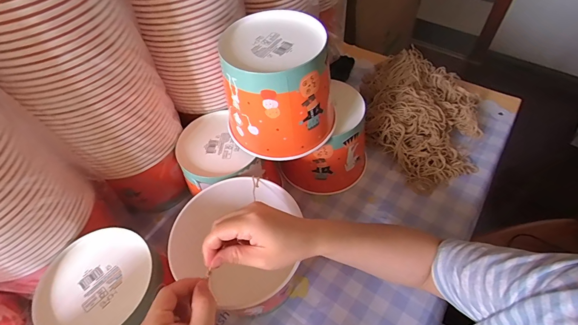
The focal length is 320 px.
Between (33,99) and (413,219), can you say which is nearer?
(33,99)

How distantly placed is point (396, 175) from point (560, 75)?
2.245 metres

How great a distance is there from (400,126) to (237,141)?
0.295 meters

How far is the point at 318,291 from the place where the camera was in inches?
18.41

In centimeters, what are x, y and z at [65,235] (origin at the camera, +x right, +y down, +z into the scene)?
(-26.8, 8.8, 38.5)

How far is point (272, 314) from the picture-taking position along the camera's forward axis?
45.6 cm

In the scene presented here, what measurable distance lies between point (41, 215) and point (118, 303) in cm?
12.7

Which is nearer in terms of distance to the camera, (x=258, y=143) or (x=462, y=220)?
(x=258, y=143)

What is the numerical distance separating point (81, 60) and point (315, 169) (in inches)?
13.32

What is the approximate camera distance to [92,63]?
0.328 m

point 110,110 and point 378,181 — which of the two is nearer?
point 110,110

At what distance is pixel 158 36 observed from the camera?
406mm

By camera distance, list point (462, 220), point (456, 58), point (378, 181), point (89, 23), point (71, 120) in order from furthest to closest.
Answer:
point (456, 58) → point (378, 181) → point (462, 220) → point (71, 120) → point (89, 23)

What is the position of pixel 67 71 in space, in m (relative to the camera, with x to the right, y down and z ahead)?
(-0.219, -0.090, 0.317)

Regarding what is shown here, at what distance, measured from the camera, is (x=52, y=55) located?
0.991ft

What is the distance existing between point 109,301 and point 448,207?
507mm

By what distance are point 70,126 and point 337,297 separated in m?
0.404

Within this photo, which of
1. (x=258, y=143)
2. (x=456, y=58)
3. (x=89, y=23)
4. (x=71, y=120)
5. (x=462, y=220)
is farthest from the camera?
(x=456, y=58)

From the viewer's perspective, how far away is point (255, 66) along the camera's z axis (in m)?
0.372

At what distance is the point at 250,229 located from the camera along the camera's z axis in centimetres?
30.0

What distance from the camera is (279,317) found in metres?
0.452

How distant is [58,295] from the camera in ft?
1.197

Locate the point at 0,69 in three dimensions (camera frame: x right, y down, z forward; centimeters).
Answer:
(-26.3, -8.4, 29.3)
